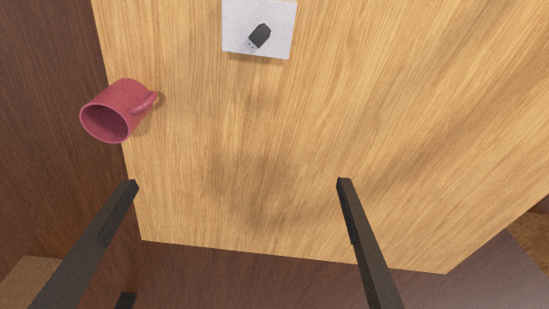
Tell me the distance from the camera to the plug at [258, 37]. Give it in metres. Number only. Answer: 0.311
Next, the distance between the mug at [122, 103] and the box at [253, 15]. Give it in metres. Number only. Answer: 0.242
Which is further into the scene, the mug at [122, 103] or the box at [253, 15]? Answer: mug
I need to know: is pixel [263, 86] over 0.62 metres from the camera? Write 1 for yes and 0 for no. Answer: 0
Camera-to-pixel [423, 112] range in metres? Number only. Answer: 0.478
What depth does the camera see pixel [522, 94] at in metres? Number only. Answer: 0.456
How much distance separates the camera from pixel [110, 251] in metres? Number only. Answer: 2.016
